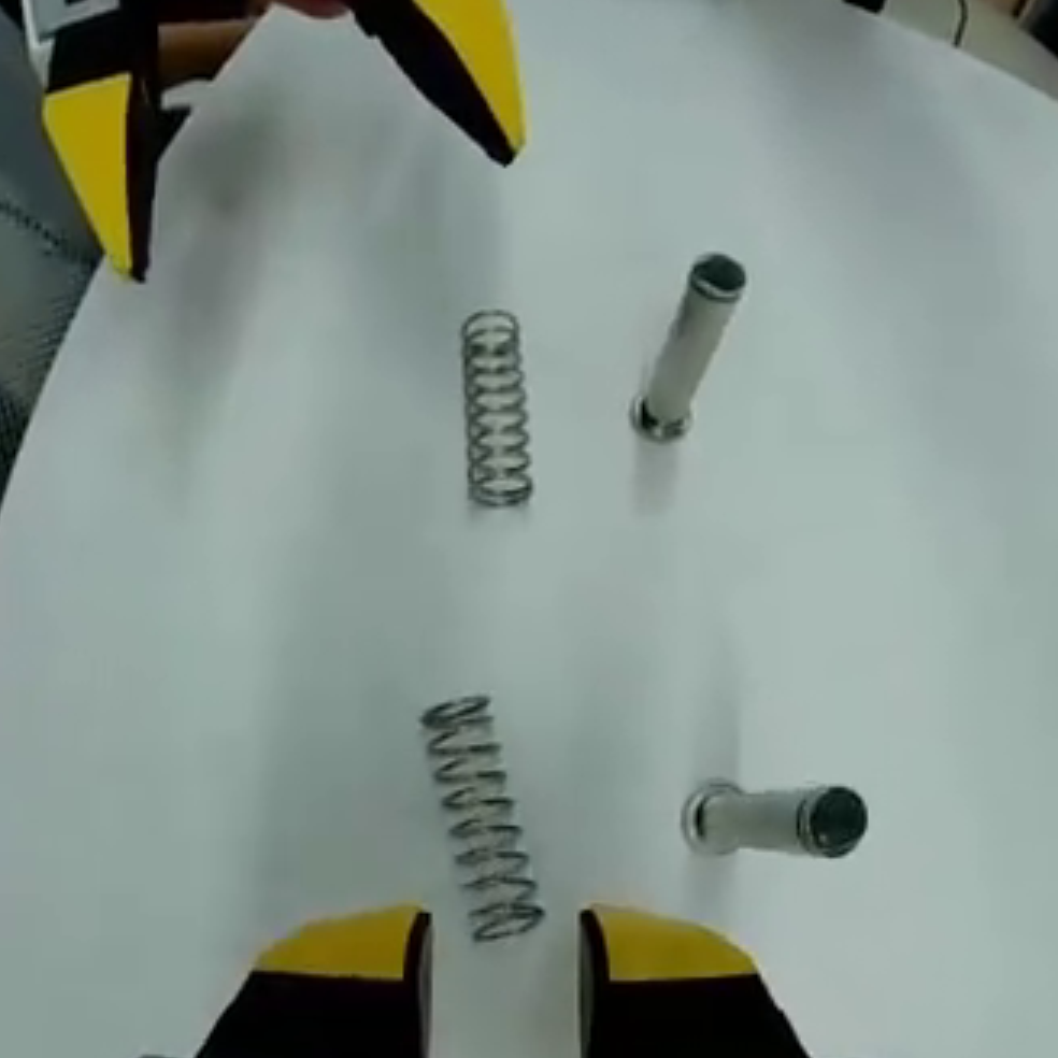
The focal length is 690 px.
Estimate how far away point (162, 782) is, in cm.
14.6
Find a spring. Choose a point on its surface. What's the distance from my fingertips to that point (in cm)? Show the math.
Where the fingertips would meet: pixel (501, 932), depth ≈ 12.5 cm
Spring: pixel (466, 749), depth ≈ 14.7 cm
Ahead = object depth − fingertip depth = 14.7 − 12.5 = 2.2 cm
Right of the fingertips ≈ -0.7 cm
Down from the fingertips ≈ -3.4 cm
Total distance = √(ahead² + right² + down²) = √(2.2² + (-0.7)² + (-3.4)²) = 4.1 cm
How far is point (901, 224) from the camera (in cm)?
20.2
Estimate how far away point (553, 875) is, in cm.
13.9
